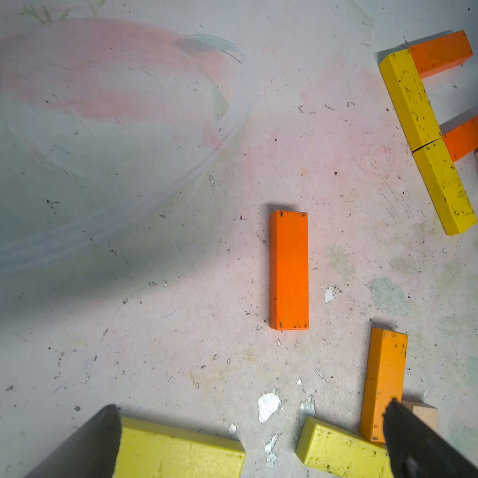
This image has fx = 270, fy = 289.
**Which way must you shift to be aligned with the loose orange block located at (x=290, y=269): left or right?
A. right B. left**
A.

